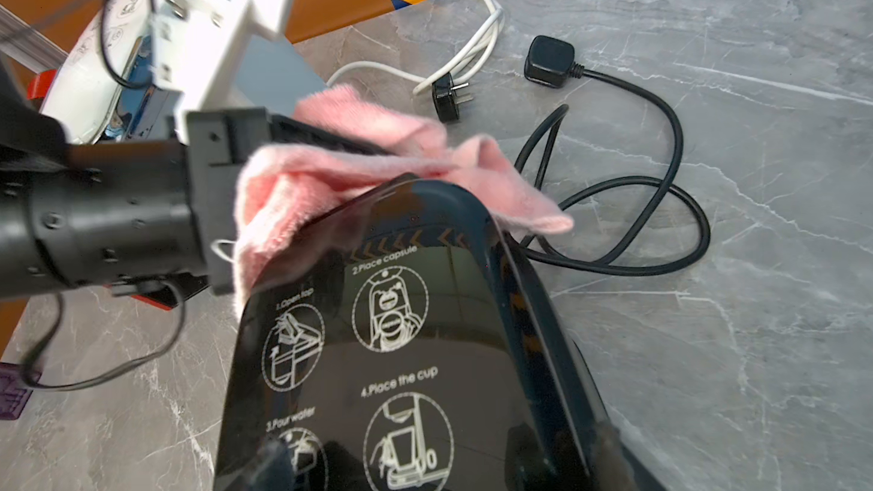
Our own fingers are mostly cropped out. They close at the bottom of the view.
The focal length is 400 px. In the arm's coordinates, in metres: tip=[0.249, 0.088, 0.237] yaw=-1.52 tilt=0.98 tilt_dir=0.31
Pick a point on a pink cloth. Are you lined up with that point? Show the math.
Pink cloth: at (295, 181)
Going straight down, the gripper lands at: (447, 461)
Gap right in the image ≈ -0.056 m
Gap up in the image ≈ 0.082 m
Image right, in the arm's axes = (cos(yaw), sin(yaw)) = (cos(-1.52), sin(-1.52)) = (0.051, -0.999)
Image up, in the arm's axes = (-sin(yaw), cos(yaw)) = (0.999, 0.051)
Move = gap right × image right + gap up × image up = -0.056 × (0.051, -0.999) + 0.082 × (0.999, 0.051) = (0.079, 0.060) m
Goal = tip + move = (0.249, 0.088) + (0.079, 0.060) = (0.328, 0.148) m
Distance to move = √(0.079² + 0.060²) = 0.099 m
Lined up (within 0.02 m)? 0.099 ≥ 0.02, so no
